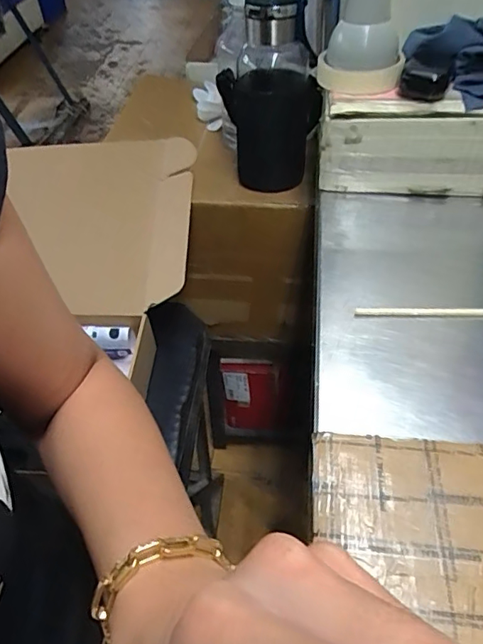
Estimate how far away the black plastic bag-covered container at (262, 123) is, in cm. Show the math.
Opposite edges: (268, 69), (268, 192)
Real size ≈ 16.4 cm
Size in pixels = 192 − 69 = 123 px
Focal length ≈ 510 px
Depth = focal length × real size / size in pixels = 510 × 16.4 / 123 = 68.0 cm
